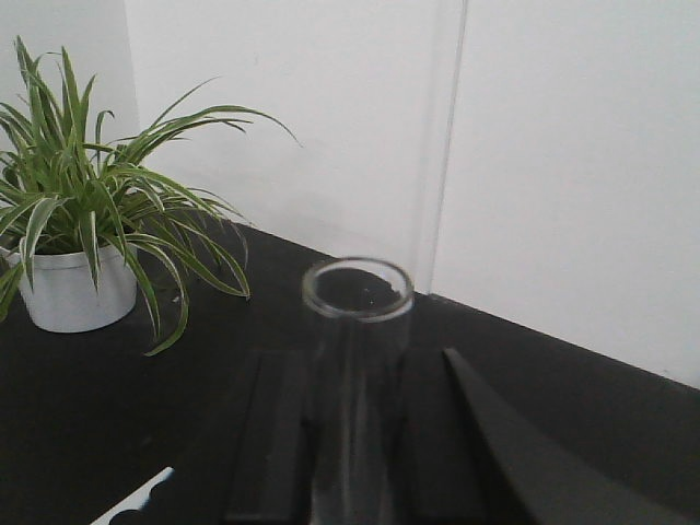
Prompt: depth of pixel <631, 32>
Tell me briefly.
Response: 63.8 centimeters from the camera.

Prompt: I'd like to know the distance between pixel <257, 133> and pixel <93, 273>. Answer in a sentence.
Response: They're about 49.8 centimeters apart.

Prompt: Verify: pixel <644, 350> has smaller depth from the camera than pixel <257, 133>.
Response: yes

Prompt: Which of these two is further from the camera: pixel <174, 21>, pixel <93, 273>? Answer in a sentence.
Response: Pixel <174, 21>, it's more distant.

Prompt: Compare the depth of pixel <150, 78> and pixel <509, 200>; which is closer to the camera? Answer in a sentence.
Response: It looks like pixel <509, 200> is nearer.

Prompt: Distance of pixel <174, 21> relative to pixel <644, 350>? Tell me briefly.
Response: roughly 99.1 centimeters

